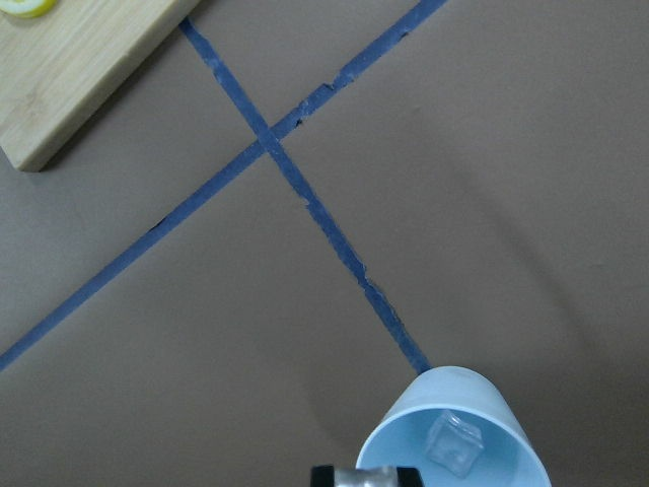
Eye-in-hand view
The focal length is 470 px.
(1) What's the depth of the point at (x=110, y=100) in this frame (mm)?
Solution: about 317 mm
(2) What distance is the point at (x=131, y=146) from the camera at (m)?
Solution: about 0.314 m
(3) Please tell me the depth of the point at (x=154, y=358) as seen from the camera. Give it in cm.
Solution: about 31.9 cm
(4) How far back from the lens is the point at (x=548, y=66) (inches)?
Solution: about 9.5 in
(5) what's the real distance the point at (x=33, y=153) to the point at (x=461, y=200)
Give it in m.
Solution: about 0.284 m
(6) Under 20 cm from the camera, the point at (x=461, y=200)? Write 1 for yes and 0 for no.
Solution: 0
